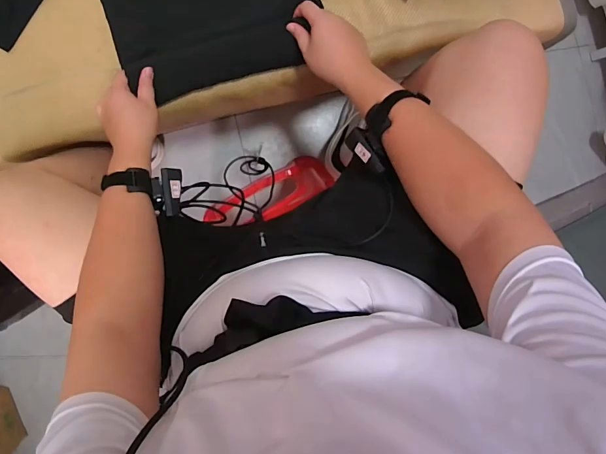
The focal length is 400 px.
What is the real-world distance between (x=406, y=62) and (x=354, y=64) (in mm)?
179

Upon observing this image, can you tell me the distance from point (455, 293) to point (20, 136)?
0.71 meters

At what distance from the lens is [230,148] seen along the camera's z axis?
97.4 cm

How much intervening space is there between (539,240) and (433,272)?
0.498 ft

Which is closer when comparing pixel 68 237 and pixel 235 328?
pixel 235 328

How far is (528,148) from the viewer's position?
0.46 meters

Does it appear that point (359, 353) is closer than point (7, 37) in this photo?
Yes

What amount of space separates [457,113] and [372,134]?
0.362 ft

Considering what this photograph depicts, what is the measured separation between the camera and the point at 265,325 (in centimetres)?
38.2

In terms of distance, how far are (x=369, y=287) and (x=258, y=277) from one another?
0.384 feet

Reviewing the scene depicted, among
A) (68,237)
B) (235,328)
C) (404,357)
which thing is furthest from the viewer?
(68,237)

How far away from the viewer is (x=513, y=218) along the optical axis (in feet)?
1.14

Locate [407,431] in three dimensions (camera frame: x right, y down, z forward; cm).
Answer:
(7.6, 14.0, 24.3)

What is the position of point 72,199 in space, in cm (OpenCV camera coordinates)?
(-30.0, -3.0, 46.3)

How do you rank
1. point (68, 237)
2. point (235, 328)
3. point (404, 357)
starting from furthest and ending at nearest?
1. point (68, 237)
2. point (235, 328)
3. point (404, 357)

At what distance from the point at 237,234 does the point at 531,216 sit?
14.39 inches

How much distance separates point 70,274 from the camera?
45.7 cm

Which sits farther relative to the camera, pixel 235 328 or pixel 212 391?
pixel 235 328

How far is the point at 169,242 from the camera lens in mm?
486

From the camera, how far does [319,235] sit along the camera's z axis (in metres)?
0.50

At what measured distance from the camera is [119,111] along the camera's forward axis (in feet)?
1.60

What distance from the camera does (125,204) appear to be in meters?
0.45

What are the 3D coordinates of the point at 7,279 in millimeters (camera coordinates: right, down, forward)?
(-500, 110, 554)
